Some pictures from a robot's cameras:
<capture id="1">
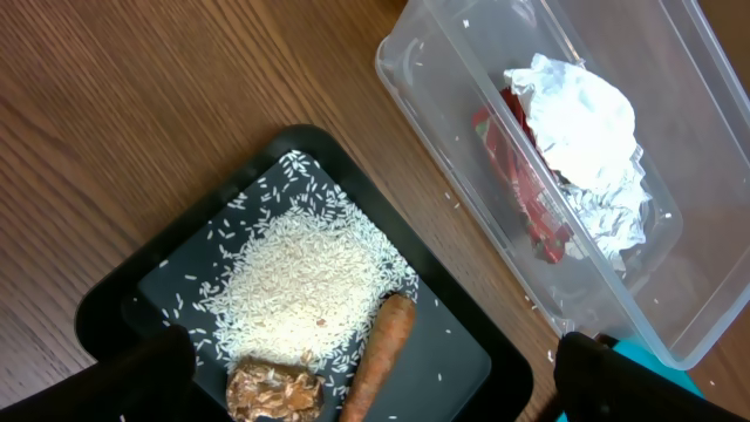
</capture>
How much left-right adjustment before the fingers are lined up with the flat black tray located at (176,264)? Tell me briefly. Approximately 0.13m to the left.
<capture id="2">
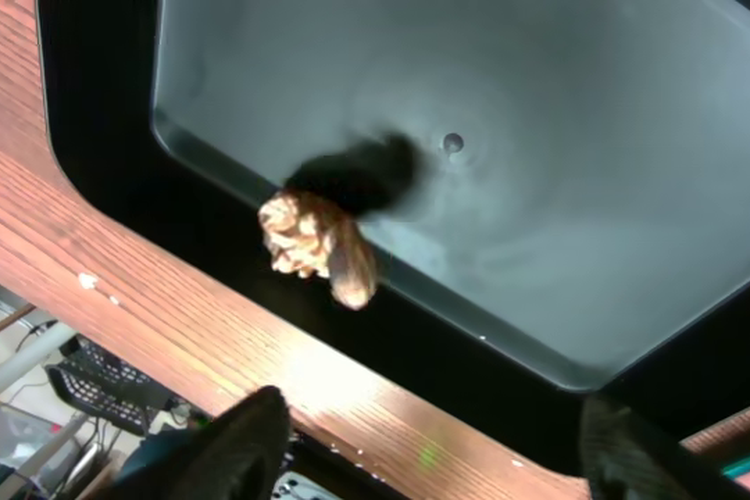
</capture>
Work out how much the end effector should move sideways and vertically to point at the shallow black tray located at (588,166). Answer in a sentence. Go 0.06m to the right and 0.03m up.
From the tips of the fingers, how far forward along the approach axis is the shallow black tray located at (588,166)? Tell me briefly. Looks like 0.09m.
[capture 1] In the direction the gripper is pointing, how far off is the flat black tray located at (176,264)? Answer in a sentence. I'd say 0.14m.
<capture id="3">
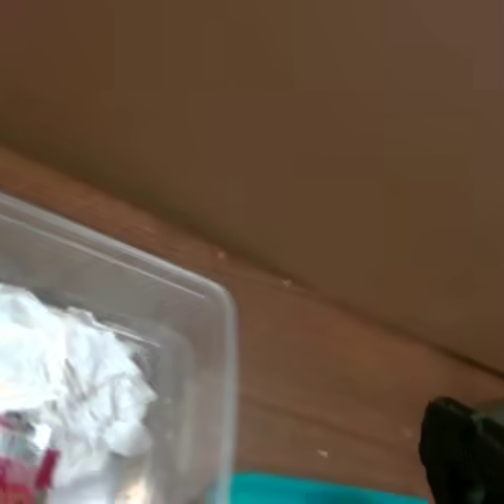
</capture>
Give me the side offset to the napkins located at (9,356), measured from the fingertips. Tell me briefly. Something like 0.13m to the left.
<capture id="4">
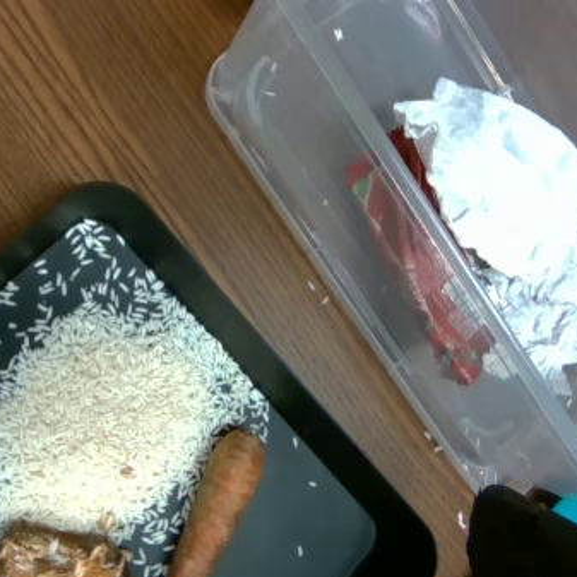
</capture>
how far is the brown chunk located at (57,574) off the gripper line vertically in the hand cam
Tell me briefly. 0.15m down.
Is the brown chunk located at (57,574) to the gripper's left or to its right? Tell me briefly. Left for the brown chunk located at (57,574).
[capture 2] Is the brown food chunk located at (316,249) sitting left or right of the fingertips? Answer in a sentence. I'm going with left.
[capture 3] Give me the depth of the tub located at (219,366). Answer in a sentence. Its depth is about 0.32m.
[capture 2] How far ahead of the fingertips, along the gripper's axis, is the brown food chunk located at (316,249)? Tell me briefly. About 0.09m.
